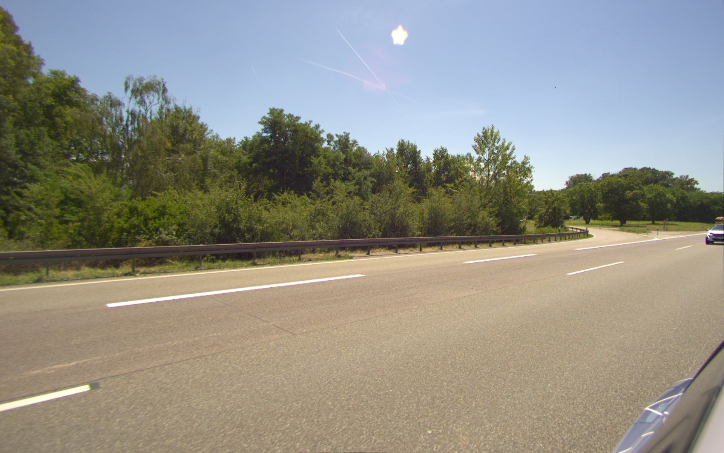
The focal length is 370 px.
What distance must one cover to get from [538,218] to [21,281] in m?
64.6

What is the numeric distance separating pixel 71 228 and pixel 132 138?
17413mm

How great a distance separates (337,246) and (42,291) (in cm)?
1188

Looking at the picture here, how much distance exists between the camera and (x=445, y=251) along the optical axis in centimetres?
1931

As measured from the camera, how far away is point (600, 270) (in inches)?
459

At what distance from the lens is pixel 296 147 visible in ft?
121

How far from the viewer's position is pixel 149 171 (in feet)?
86.2

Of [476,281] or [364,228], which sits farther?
[364,228]

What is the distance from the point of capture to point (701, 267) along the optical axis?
12.6 metres

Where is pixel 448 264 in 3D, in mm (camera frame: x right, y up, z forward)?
(3263, -1438, 13286)

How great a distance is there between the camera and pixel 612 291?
8.07 m

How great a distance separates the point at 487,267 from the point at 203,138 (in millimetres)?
31127

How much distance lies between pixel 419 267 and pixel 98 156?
24399 mm

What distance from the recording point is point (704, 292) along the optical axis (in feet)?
26.2

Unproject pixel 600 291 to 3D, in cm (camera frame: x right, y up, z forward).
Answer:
(529, -145, 815)

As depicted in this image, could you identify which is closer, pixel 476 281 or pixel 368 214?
pixel 476 281

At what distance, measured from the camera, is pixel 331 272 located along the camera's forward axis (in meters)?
11.2

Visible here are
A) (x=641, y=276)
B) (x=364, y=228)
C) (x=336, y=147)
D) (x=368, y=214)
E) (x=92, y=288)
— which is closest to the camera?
(x=92, y=288)

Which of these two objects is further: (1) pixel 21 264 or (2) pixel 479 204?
(2) pixel 479 204

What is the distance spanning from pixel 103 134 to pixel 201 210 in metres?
16.6

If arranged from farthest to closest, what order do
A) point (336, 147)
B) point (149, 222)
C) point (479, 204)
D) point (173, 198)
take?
point (336, 147), point (479, 204), point (173, 198), point (149, 222)

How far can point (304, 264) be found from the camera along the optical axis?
1325 cm

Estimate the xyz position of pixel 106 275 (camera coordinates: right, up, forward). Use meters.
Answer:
(-7.00, -1.43, 10.46)
